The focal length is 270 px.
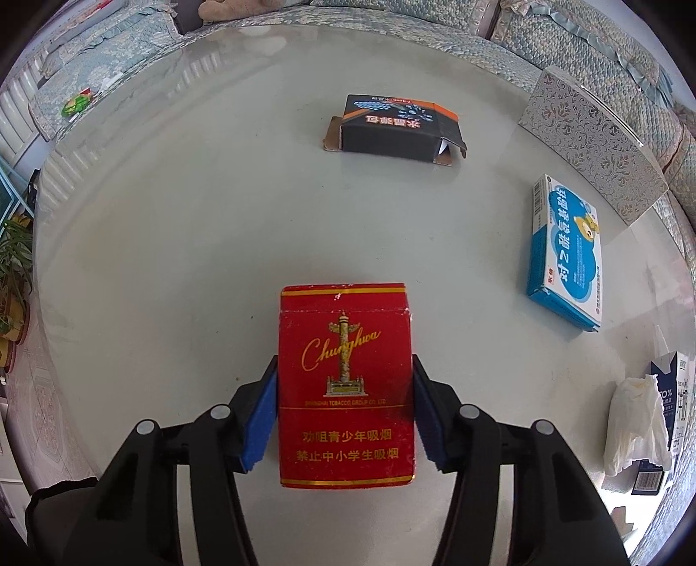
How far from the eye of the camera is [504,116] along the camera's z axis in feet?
0.703

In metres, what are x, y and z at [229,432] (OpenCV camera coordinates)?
(-0.036, 0.043, 0.069)

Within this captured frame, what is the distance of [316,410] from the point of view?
97 millimetres

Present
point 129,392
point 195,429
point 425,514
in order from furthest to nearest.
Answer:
1. point 129,392
2. point 425,514
3. point 195,429

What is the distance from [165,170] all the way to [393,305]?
0.226 meters

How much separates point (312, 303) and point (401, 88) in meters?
0.262

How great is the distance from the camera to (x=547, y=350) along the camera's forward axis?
126mm

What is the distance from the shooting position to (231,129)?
0.195 metres

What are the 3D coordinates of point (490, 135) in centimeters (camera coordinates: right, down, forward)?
(14.1, -15.3, 19.6)

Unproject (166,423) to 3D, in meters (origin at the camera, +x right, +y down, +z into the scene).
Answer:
(-0.101, 0.074, 0.113)

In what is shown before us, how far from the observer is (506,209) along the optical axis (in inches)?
6.38

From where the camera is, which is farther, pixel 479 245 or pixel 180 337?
pixel 479 245

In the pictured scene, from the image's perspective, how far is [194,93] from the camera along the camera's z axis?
238 mm

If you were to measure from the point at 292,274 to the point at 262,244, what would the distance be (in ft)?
0.092

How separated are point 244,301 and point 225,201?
3.05 inches

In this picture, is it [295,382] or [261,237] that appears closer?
[295,382]

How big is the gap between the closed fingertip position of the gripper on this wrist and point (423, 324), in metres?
0.045

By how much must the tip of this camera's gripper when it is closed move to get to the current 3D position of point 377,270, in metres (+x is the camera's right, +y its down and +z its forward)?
(0.018, -0.047, 0.014)

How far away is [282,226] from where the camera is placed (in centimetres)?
15.5

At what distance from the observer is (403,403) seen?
9.7cm

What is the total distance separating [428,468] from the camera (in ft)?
0.350

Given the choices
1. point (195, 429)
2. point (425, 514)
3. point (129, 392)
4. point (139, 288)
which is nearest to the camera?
point (195, 429)

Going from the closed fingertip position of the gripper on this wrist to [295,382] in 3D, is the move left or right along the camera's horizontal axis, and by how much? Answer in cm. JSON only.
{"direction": "left", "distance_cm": 2.0}

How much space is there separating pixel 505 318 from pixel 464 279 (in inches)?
1.34

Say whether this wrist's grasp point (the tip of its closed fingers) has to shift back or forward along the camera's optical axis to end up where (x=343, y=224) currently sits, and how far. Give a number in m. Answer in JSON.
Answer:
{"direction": "forward", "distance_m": 0.024}

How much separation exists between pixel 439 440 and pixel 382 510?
2.80 inches

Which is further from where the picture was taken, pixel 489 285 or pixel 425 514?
pixel 489 285
